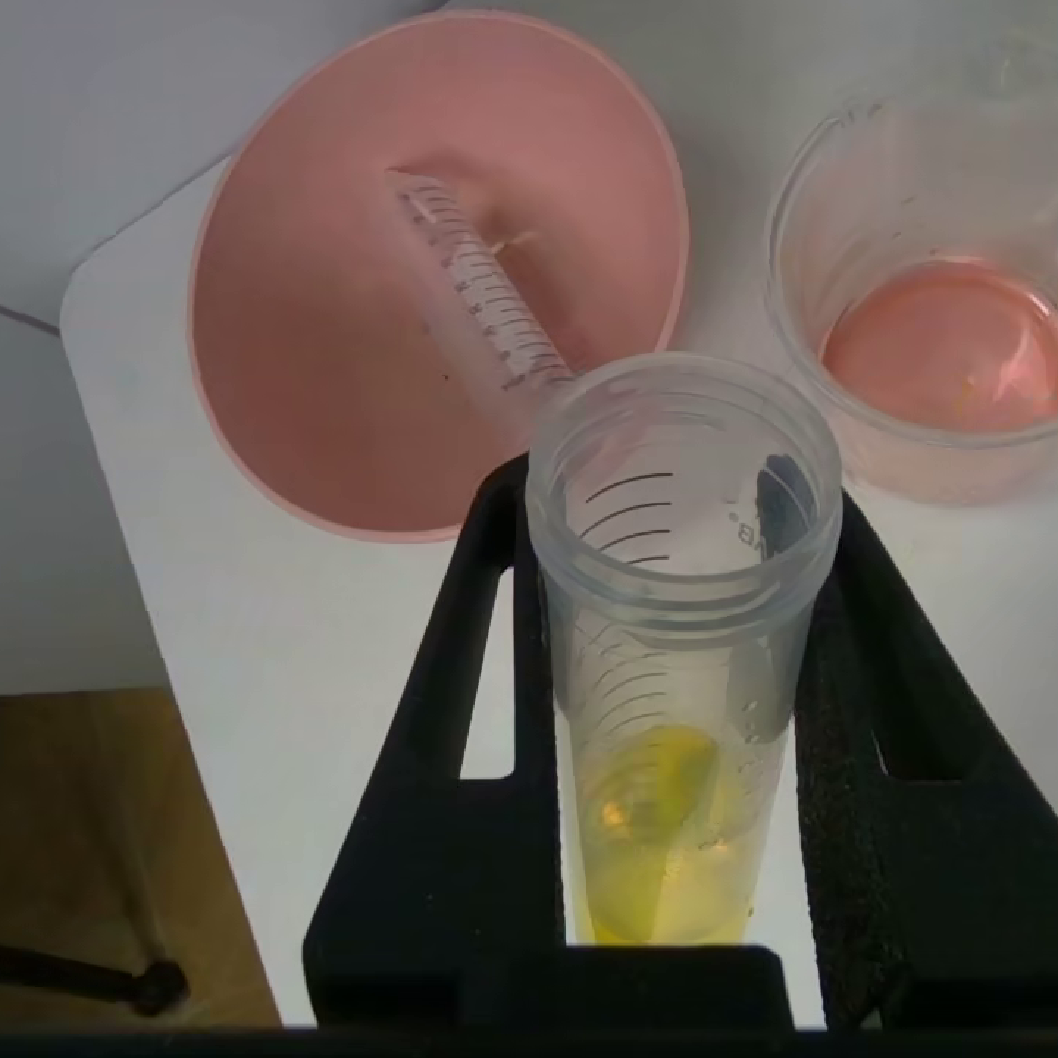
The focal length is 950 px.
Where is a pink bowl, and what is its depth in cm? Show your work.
Pixel: (478, 100)
Endpoints: (223, 443), (631, 81)
Apparent size = √((631 − 223)² + (443 − 81)²) = 545 px
Physical size ≈ 14.9 cm
Distance from the camera = focal length × physical size ÷ apparent size = 950 × 14.9 ÷ 545 = 26.0 cm
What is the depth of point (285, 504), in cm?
25.9
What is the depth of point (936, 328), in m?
0.28
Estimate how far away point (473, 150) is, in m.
0.30
